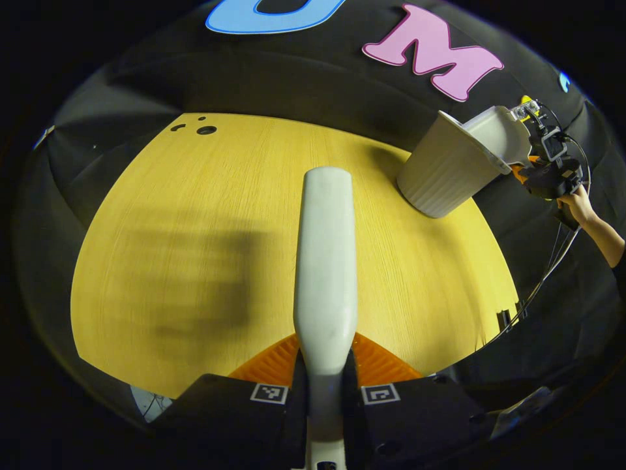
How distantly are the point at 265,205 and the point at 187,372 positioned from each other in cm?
27.4

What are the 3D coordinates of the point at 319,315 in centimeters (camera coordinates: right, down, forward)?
(0.3, 4.5, 9.5)

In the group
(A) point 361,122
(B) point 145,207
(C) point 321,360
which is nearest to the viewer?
(C) point 321,360

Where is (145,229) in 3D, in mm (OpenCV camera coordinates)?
(-232, -10, 219)

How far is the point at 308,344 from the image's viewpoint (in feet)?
0.303

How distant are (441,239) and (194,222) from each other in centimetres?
46.2

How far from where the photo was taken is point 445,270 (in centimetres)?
34.1

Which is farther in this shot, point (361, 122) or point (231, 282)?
point (361, 122)

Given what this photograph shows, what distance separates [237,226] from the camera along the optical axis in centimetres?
27.0

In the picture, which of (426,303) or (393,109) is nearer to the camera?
(426,303)

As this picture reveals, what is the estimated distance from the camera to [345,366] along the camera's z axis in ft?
0.290

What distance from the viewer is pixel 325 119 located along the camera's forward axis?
492mm

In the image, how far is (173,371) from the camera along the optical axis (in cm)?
13.9

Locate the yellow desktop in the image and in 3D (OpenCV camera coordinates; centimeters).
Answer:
[179, 261], at (-16.3, 3.5, 21.6)

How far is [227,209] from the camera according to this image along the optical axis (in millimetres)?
279

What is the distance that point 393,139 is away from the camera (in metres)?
0.549

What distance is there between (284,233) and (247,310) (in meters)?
0.127

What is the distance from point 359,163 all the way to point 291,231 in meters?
0.280
